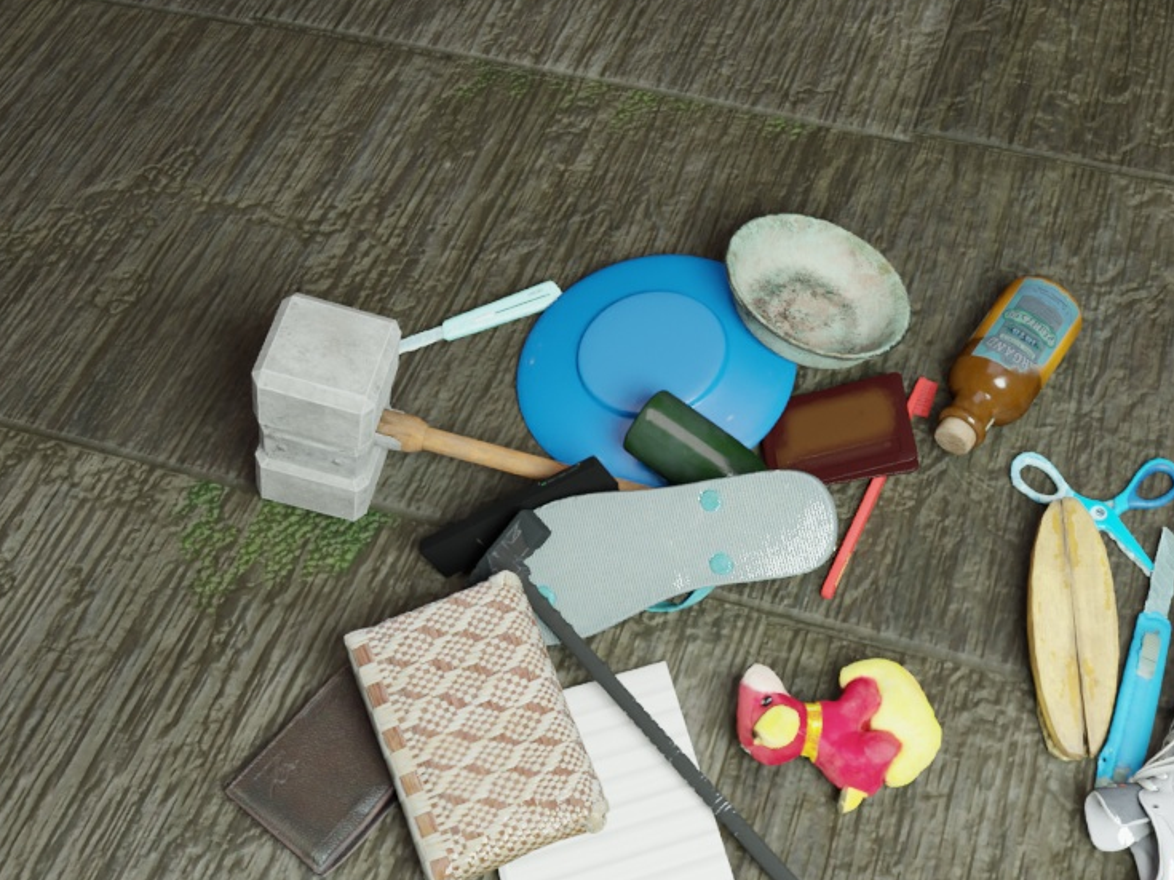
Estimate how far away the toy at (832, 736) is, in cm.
97.1
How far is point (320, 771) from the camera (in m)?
0.97
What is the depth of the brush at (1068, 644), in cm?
101.0
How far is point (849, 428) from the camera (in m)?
1.11
